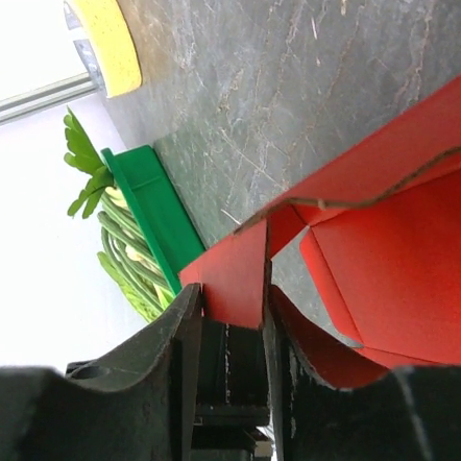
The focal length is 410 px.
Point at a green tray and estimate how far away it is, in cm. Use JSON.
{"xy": [142, 180], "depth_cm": 50.6}
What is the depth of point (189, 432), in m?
0.103
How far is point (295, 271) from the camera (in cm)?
29.6
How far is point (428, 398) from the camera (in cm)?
3.3
